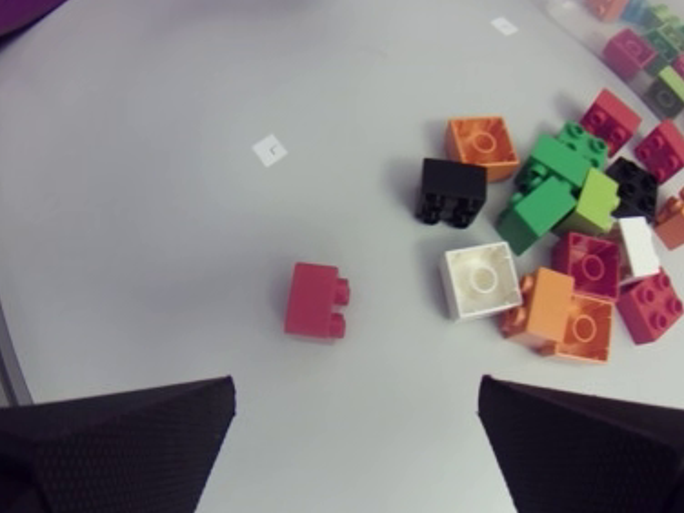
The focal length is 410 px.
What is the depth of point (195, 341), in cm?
20.4
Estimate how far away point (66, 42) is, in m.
0.274
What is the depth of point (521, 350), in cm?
20.0
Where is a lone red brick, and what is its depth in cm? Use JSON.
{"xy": [319, 301], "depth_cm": 17.6}
